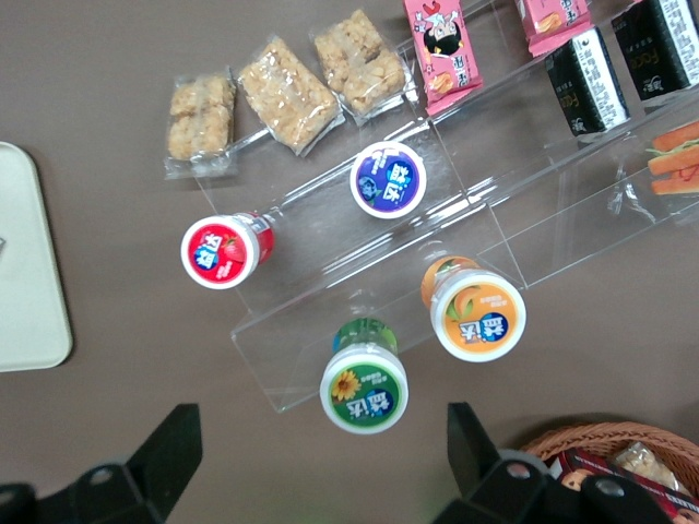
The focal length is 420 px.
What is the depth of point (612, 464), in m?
0.451
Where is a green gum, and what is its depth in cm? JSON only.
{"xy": [363, 390], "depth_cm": 25.8}
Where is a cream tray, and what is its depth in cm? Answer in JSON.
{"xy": [28, 273], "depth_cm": 49.2}
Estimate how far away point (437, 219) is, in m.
0.462
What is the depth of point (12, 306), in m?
0.498
